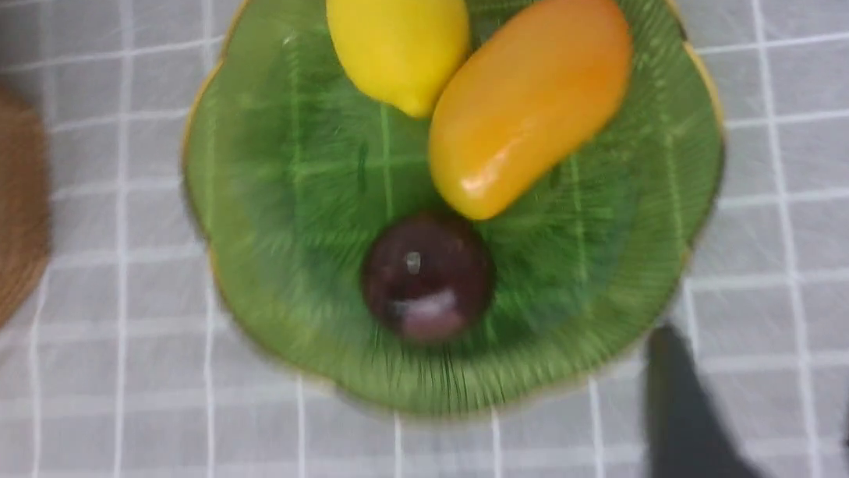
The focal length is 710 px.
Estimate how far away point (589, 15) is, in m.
0.312
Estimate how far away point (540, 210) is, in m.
0.351
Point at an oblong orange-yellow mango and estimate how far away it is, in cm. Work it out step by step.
Pixel: (534, 93)
Opposite edges: (432, 176), (624, 18)
Apparent size = sqrt((624 - 432)**2 + (176 - 18)**2) = 249 px
Physical size ~ 11.1 cm
Depth = focal length * physical size / apparent size = 710 * 11.1 / 249 = 31.7 cm
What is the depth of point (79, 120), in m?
0.401
